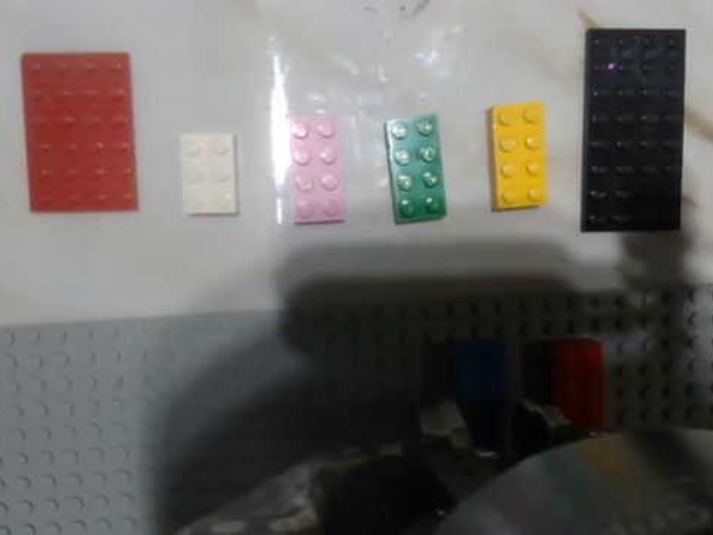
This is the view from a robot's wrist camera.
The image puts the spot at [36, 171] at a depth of twenty-one centimetres.
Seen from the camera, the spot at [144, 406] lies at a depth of twenty-two centimetres.
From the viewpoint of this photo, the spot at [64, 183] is twenty-one centimetres away.
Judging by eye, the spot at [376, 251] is twenty-two centimetres from the camera.
